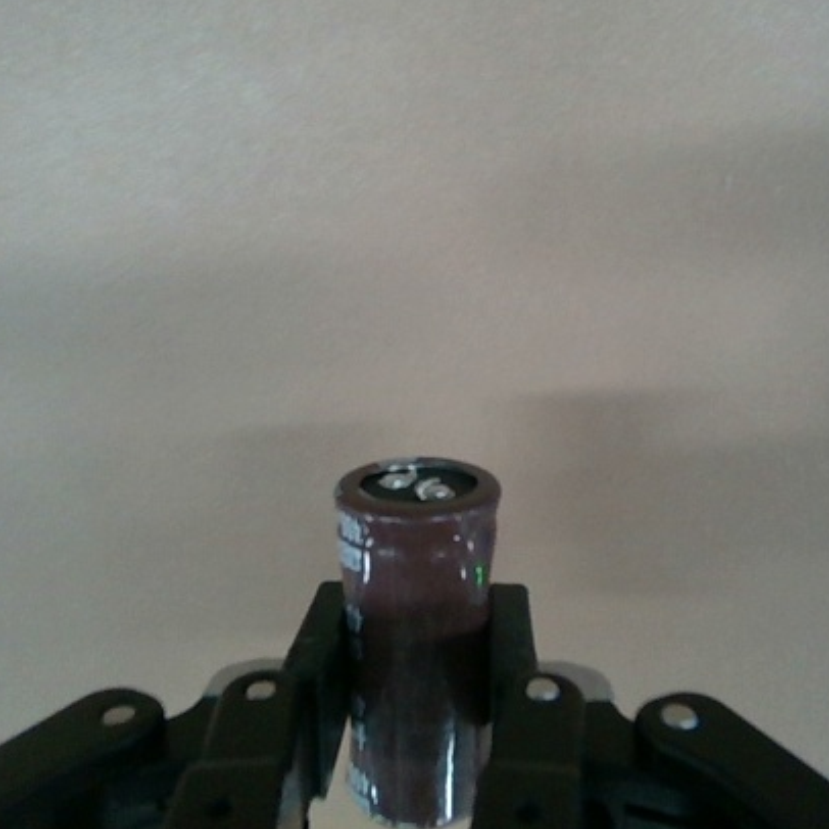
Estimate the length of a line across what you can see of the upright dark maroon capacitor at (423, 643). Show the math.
True size ~ 2.3 cm
Opposite edges: (352, 643), (482, 643)
Size in pixels = 482 - 352 = 130 px
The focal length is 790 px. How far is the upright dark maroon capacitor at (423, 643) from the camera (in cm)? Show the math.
Depth = focal length * true size / size in pixels = 790 * 2.3 / 130 = 14.0 cm
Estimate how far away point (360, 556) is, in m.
0.134
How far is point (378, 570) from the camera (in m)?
0.133
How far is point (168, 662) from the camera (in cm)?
25.0
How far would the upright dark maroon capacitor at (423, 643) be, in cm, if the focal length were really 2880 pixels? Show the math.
Depth = focal length * true size / size in pixels = 2880 * 2.3 / 130 = 51.0 cm
